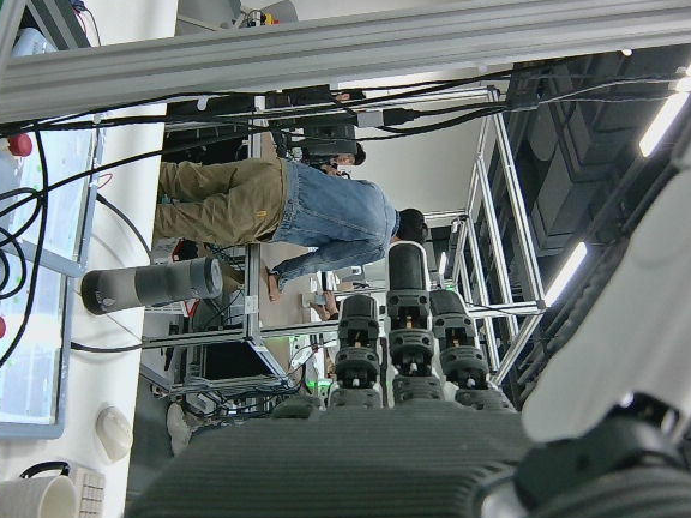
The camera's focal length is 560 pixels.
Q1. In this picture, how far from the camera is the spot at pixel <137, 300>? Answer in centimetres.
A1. 97.4 centimeters

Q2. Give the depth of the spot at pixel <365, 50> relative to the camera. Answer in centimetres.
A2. 51.8 centimeters

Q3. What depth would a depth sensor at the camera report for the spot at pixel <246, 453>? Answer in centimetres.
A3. 12.2 centimeters

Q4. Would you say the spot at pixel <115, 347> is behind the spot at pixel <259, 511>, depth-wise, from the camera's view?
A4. Yes

